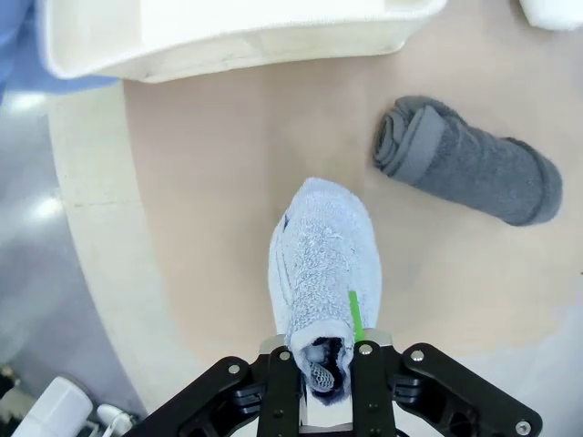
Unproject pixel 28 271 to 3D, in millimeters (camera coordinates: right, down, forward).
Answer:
(-1680, 314, 1628)

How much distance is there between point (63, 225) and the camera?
1450 millimetres

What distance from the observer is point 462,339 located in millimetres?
401

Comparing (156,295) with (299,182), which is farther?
(156,295)

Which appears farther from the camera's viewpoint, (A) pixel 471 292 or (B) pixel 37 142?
(B) pixel 37 142

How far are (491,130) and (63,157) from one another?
1.650 meters

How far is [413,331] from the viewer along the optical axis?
0.401 meters

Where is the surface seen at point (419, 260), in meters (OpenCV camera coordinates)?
(0.150, 0.044, 0.362)

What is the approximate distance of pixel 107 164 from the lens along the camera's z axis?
1279 mm

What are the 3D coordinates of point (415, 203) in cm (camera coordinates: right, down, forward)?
(13.5, -2.1, 33.8)

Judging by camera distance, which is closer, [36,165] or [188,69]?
[188,69]

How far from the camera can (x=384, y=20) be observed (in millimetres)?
160

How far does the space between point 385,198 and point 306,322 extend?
0.252 meters

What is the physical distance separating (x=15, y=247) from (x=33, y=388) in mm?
1734

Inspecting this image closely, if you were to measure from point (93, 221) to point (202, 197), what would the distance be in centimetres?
133.7

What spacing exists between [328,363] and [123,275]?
5.342ft

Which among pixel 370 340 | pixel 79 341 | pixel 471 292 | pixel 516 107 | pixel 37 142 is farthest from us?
pixel 79 341

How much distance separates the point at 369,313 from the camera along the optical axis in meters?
0.154

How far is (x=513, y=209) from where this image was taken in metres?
0.264

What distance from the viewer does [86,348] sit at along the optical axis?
70.11 inches

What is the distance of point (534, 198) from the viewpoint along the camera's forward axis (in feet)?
0.827

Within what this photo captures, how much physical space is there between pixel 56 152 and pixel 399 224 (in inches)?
63.23

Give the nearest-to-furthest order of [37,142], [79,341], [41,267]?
1. [37,142]
2. [41,267]
3. [79,341]
